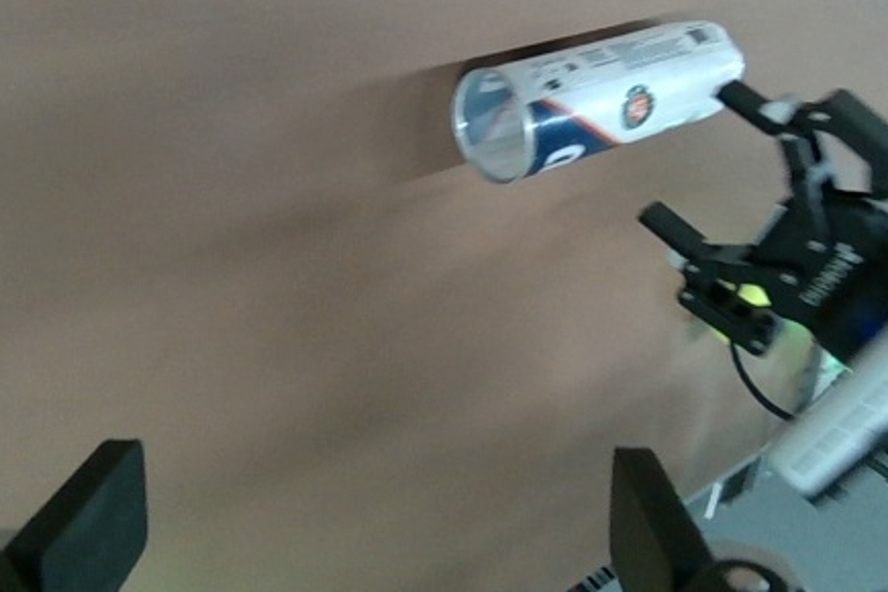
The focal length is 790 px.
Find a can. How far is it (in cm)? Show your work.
Pixel: (537, 113)
Opposite edges: (586, 45), (610, 148)
Apparent size = √((610 - 586)² + (148 - 45)²) = 106 px
True size ≈ 7.0 cm
Depth = focal length × true size / apparent size = 790 × 7.0 / 106 = 52.2 cm
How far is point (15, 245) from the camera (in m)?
0.393
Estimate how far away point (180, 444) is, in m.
0.505
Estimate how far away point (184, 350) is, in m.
0.477
